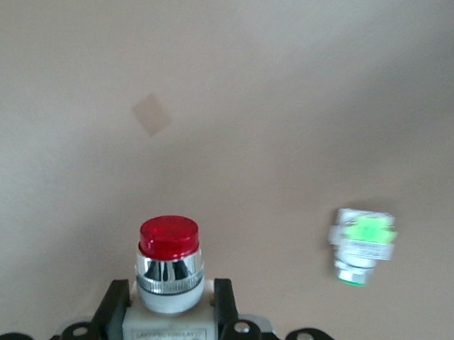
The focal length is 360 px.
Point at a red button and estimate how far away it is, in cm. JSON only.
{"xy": [169, 236], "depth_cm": 13.9}
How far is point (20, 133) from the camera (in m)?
0.314
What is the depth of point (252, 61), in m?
0.291
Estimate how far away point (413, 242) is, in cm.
32.0
